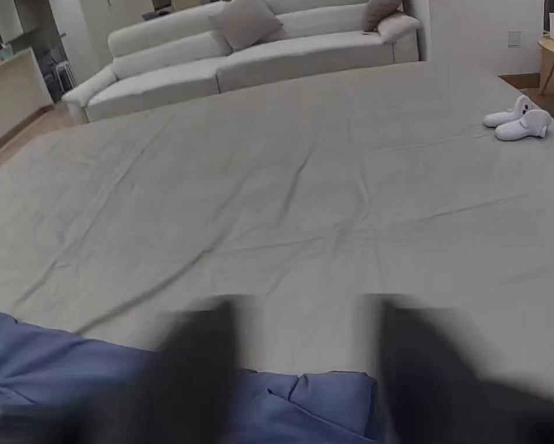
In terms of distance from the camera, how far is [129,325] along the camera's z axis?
17.90 inches

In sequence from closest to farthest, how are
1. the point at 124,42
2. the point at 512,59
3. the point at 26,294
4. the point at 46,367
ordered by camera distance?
1. the point at 46,367
2. the point at 26,294
3. the point at 512,59
4. the point at 124,42

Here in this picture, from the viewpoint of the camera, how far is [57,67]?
4309 mm

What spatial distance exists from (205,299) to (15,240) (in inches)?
23.42

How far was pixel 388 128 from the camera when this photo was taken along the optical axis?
0.69 meters

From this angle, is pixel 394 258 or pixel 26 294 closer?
pixel 394 258

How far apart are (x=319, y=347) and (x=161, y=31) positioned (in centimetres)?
278.2

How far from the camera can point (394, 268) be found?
1.425 feet

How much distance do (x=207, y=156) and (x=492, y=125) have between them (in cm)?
66.5

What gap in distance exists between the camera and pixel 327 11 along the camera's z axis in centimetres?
207.2

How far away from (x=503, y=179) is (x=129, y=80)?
2.76m

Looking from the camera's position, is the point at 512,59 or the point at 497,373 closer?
the point at 497,373

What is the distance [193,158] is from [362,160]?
0.41 meters

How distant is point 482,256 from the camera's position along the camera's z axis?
1.317ft

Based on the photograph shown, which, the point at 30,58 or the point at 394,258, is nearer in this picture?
the point at 394,258

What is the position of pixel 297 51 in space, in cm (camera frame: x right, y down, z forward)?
(12.1, -105.5, 186.7)

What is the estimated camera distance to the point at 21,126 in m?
3.52

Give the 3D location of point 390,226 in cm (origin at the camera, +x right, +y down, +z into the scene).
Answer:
(17.2, 1.1, 48.8)

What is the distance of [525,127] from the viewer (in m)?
0.54

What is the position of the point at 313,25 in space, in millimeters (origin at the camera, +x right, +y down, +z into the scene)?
(251, -1415, 2109)

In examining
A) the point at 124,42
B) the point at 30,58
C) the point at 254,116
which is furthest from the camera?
the point at 30,58

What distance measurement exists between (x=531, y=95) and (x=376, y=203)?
192.2cm

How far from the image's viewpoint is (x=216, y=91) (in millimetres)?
2066
